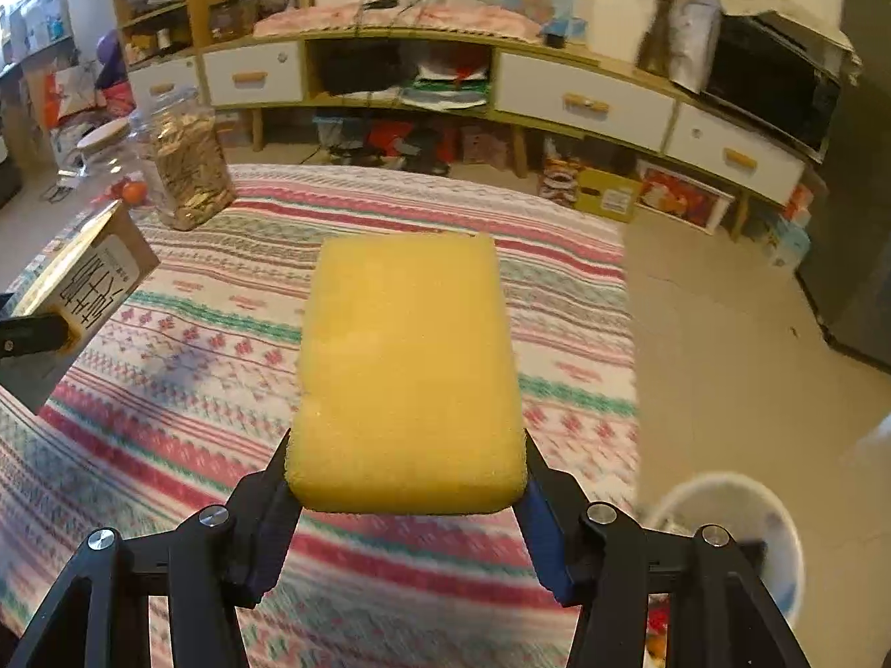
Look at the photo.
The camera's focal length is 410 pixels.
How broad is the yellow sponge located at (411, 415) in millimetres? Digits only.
58
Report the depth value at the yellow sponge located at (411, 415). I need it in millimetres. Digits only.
98
